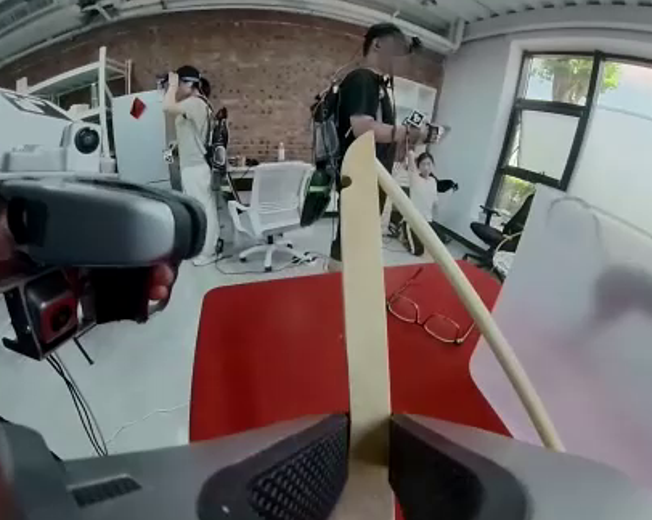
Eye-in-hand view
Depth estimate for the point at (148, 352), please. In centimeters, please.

128.0 centimeters.

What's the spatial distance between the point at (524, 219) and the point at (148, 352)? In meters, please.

3.378 meters.

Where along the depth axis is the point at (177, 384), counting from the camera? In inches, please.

43.9 inches.

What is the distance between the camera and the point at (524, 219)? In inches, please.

80.7 inches.

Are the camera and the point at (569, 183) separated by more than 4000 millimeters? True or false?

False.

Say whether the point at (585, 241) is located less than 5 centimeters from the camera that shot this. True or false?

False.

